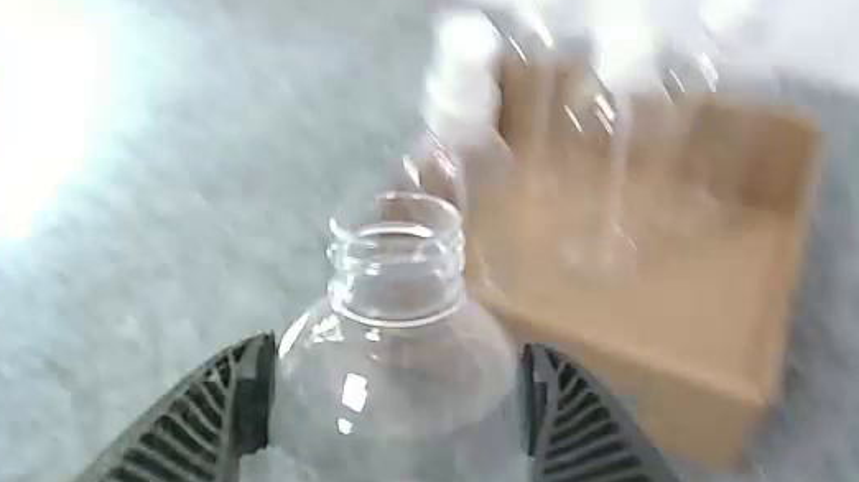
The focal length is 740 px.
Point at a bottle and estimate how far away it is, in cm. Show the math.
Pixel: (397, 423)
Edges: (273, 398), (520, 398)
Span in pixels = 520 - 273 = 247 px
Actual span ≈ 4.1 cm
Depth = focal length · actual span / span in pixels = 740 · 4.1 / 247 = 12.3 cm
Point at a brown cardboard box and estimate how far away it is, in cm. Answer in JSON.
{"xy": [687, 334], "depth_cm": 31.8}
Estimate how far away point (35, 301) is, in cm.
35.6
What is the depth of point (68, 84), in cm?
48.4
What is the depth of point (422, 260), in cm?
11.6
